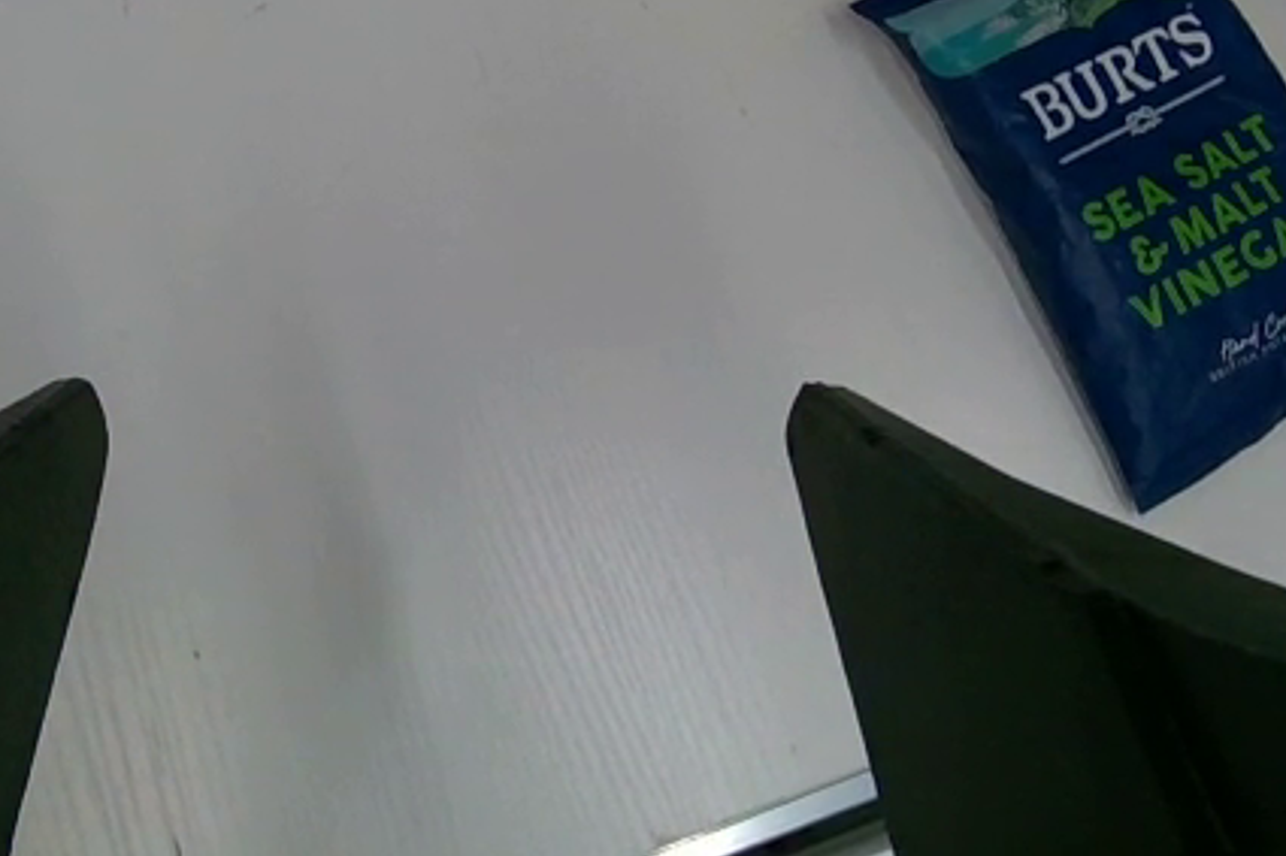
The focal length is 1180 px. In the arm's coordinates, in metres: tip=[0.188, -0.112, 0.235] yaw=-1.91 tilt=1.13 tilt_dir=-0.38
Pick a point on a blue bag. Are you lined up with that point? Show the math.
Blue bag: at (1214, 279)
Where the gripper would land, going straight down: (394, 514)
Gap right in the picture ≈ 0.267 m
Gap up in the picture ≈ 0.078 m
Picture right, in the arm's axes = (cos(yaw), sin(yaw)) = (cos(-1.91), sin(-1.91)) = (-0.333, -0.943)
Picture up, in the arm's axes = (-sin(yaw), cos(yaw)) = (0.943, -0.333)
Move = gap right × picture right + gap up × picture up = 0.267 × (-0.333, -0.943) + 0.078 × (0.943, -0.333) = (-0.015, -0.278) m
Target = tip + move = (0.188, -0.112) + (-0.015, -0.278) = (0.173, -0.390) m
Length of the move = √((-0.015)² + (-0.278)²) = 0.278 m
Lined up (within 0.02 m)? 0.278 ≥ 0.02, so no
